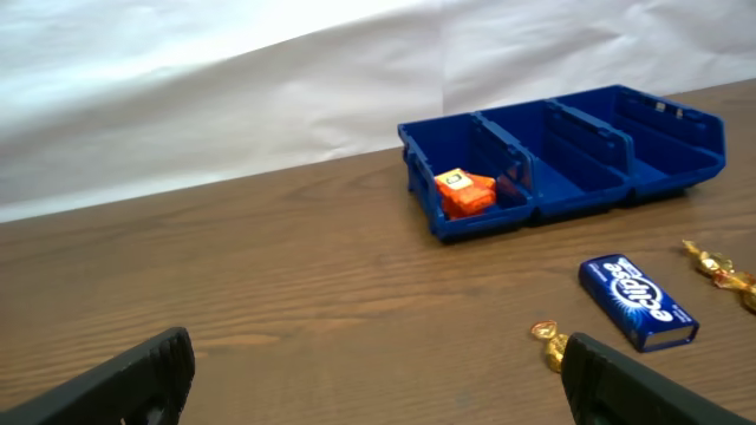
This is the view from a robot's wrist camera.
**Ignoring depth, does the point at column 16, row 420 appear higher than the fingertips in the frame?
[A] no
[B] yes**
A

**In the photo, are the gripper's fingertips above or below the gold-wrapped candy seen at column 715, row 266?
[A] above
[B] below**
B

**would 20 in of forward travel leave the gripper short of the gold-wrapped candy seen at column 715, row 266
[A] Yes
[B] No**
B

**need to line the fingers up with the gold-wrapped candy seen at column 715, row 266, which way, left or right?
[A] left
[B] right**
B

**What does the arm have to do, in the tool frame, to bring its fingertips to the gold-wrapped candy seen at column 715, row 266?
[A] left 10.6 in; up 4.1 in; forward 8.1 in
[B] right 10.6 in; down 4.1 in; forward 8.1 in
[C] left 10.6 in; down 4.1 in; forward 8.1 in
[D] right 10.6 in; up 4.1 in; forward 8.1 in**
B

